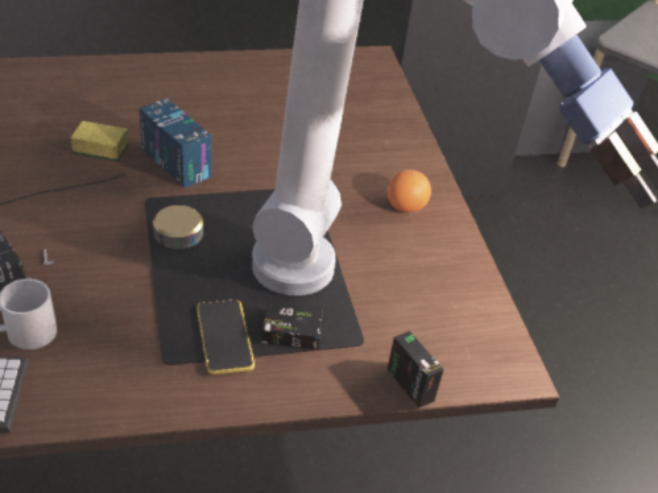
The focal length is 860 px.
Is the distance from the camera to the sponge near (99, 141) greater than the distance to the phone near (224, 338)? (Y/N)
Y
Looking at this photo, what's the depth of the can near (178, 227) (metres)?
Approximately 1.45 m
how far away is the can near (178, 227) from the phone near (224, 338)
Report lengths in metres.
Approximately 0.24 m
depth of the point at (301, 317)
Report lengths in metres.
Approximately 1.33 m
